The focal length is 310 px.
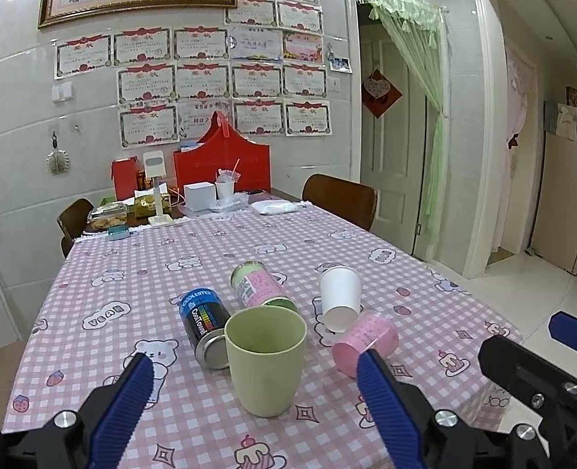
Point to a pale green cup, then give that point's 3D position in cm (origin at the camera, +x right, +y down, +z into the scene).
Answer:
(266, 361), at (-1.8, 10.9, 25.1)

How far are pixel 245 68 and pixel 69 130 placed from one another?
35.01 inches

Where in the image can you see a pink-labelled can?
(258, 286)

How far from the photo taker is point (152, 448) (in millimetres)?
234

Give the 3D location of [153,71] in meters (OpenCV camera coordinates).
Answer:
(-0.591, -0.778, 1.198)

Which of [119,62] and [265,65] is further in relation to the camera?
[265,65]

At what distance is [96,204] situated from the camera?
1252 millimetres

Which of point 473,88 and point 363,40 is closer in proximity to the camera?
point 473,88

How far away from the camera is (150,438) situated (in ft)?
0.81

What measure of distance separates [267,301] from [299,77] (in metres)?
1.46

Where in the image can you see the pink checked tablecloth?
[201,464]

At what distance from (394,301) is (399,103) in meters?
2.25

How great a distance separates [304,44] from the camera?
146.8 centimetres

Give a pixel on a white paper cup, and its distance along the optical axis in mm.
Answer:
(338, 297), 436 mm

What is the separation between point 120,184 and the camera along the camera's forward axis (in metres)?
1.15

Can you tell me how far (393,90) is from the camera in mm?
2270

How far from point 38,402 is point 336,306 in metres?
0.43

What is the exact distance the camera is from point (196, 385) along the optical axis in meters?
0.33

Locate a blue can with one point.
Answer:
(203, 321)

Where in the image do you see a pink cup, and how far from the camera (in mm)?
(364,341), 341 mm

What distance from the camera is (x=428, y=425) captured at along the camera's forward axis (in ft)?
0.22

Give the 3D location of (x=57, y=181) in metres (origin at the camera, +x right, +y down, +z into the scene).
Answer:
(-1.049, -0.285, 1.130)
